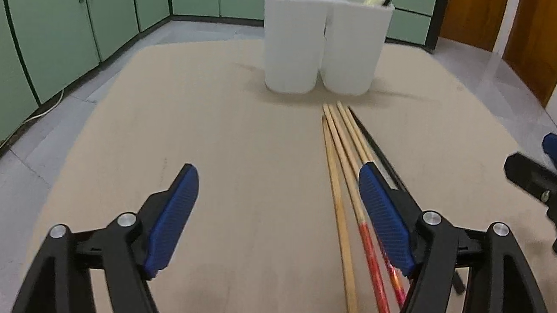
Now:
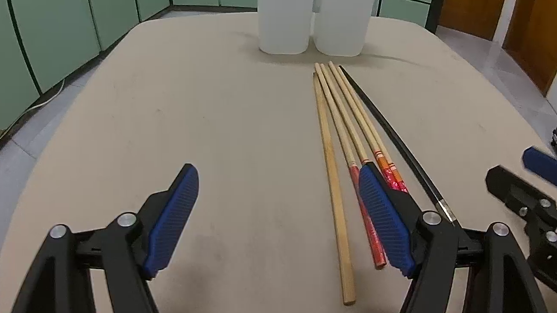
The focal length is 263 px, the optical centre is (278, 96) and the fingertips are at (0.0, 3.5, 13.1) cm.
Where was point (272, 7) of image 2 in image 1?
[281, 45]
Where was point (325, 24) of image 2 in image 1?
[334, 60]
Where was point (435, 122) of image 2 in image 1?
[440, 168]
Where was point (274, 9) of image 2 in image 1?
[282, 47]
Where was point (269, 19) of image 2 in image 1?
[277, 57]
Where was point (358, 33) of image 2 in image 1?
[367, 71]
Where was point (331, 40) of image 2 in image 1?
[339, 78]
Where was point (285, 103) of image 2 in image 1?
[294, 152]
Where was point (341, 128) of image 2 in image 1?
[350, 181]
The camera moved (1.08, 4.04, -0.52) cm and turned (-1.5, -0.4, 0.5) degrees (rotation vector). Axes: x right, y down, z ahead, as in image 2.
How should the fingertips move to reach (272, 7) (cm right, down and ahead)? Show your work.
Same point in image 1: (281, 45)
Lens distortion: too large to triangulate
Depth ≈ 29.1 cm
Right of the camera ≈ -0.7 cm
Down from the camera ≈ -10.4 cm
Offset = (right, down, depth) − fingertips = (-0.7, -10.4, 29.1) − (0.0, 3.5, 13.1) = (-0.7, -13.9, 16.0) cm
If I closed now, would that point be between the fingertips? no
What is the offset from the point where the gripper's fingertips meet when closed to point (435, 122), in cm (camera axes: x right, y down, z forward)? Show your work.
Same point in image 1: (440, 168)
Lens distortion: too large to triangulate
Depth ≈ 23.4 cm
Right of the camera ≈ 16.1 cm
Down from the camera ≈ 2.7 cm
Offset = (right, down, depth) − fingertips = (16.1, 2.7, 23.4) − (0.0, 3.5, 13.1) = (16.1, -0.8, 10.3) cm
If I closed now, would that point be between the fingertips? no
